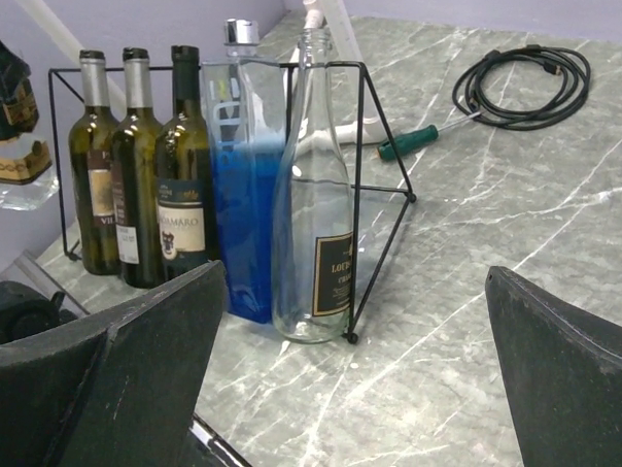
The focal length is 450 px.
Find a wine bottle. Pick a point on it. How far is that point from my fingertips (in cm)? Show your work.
Where the fingertips would meet: at (353, 274), depth: about 14.9 cm
Wine bottle: at (94, 129), depth: about 56.0 cm
Ahead = object depth - fingertip depth = 56.0 - 14.9 = 41.1 cm
Right of the fingertips: about -34.3 cm
Down from the fingertips: about -13.0 cm
Distance = sqrt(ahead^2 + right^2 + down^2) = sqrt(41.1^2 + (-34.3)^2 + (-13.0)^2) = 55.1 cm
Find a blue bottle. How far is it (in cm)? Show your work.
Pixel: (242, 79)
Edge pixels: (234, 20), (270, 321)
Span in the image = sqrt((270 - 234)^2 + (321 - 20)^2) = 303 px
Actual span: about 30.7 cm
Distance from the camera = focal length * actual span / span in the image = 450 * 30.7 / 303 = 45.6 cm
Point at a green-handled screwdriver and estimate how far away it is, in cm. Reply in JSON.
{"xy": [415, 139], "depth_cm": 61.0}
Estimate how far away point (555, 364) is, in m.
0.092
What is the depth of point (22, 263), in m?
0.727
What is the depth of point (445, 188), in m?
0.570
